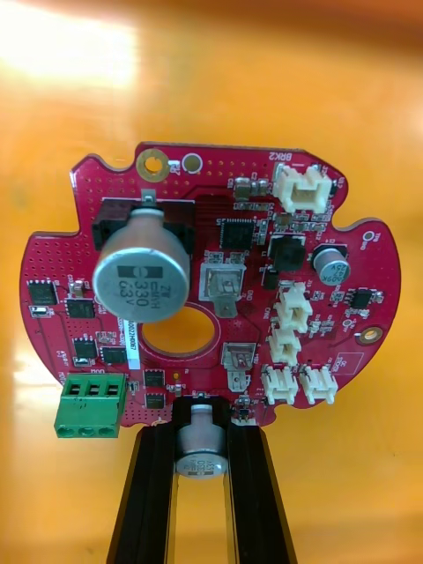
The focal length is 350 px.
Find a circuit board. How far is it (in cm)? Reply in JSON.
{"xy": [264, 270], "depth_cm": 11.1}
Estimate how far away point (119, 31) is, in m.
0.094
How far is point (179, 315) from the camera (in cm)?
12.2
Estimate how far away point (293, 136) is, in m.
0.111
